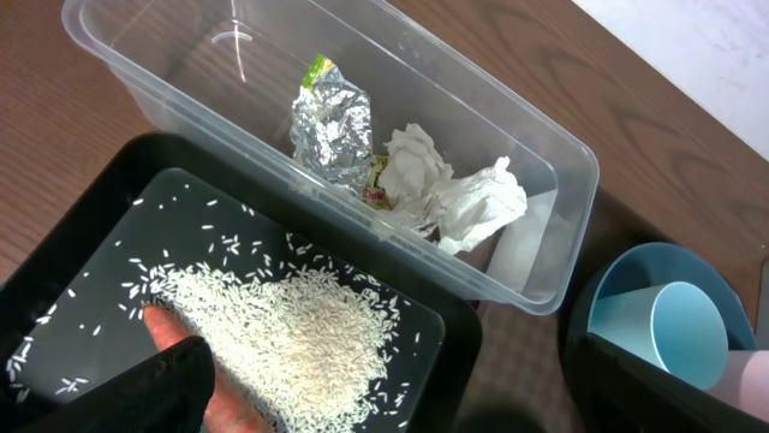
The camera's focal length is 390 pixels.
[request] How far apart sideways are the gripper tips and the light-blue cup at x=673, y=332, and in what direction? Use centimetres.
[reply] Right 23.3 centimeters.
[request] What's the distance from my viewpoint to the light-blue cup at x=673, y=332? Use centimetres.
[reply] 31.4 centimeters.
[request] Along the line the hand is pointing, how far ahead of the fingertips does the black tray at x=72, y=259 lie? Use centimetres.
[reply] 13.1 centimeters.
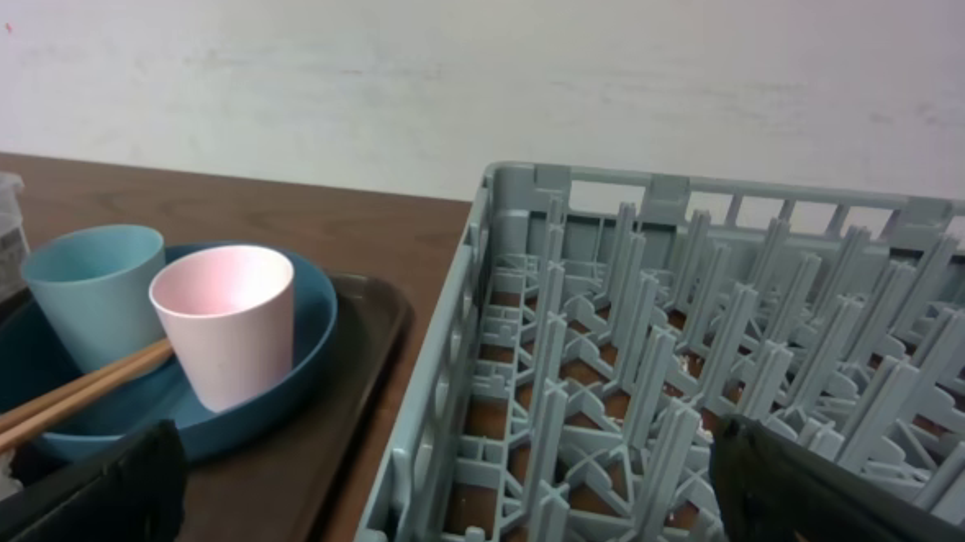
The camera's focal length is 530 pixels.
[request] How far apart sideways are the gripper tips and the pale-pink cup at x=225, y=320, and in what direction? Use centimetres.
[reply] Left 10.6 centimeters.
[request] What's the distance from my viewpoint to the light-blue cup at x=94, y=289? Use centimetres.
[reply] 28.9 centimeters.
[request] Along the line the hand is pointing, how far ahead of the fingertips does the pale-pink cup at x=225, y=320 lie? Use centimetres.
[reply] 15.9 centimeters.
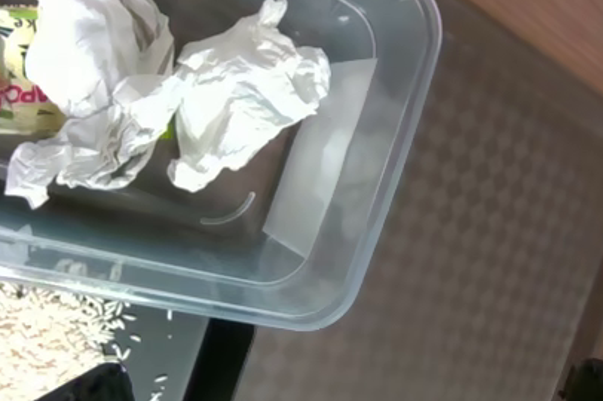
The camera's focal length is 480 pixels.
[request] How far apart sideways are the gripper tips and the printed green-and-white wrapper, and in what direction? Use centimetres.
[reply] Left 13.0 centimeters.
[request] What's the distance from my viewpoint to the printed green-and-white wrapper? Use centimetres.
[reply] 19.0 centimeters.
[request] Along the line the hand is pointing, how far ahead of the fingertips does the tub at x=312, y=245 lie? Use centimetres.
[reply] 10.7 centimeters.
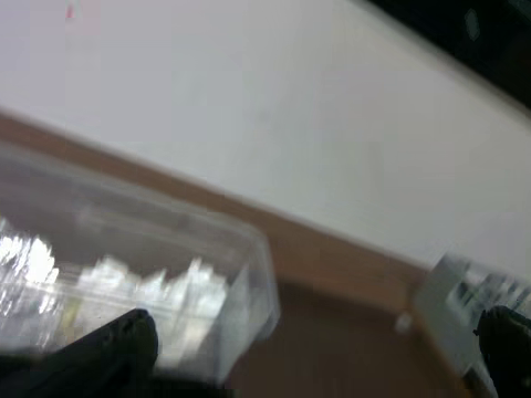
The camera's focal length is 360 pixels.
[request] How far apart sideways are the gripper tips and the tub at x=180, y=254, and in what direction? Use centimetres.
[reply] Left 12.8 centimeters.
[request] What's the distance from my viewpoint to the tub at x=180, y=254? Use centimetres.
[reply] 34.0 centimeters.
